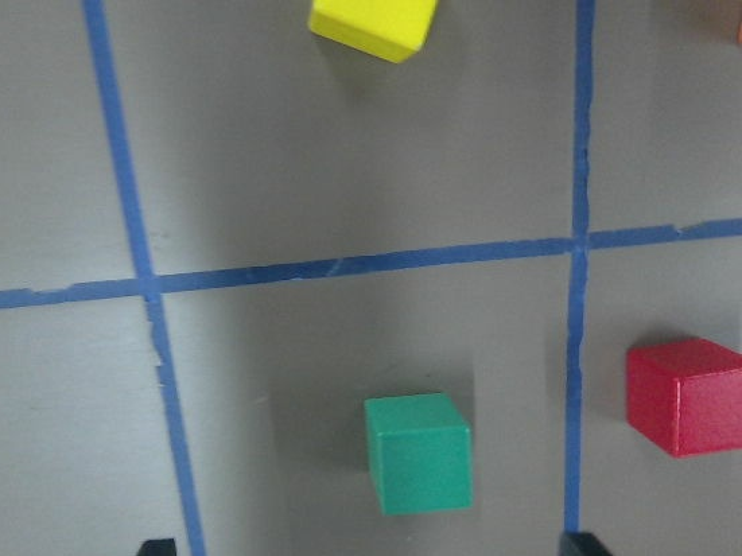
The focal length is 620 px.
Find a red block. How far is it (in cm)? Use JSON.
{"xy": [684, 396], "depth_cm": 32.9}
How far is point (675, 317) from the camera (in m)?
0.369
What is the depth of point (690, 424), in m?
0.334
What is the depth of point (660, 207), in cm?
34.9
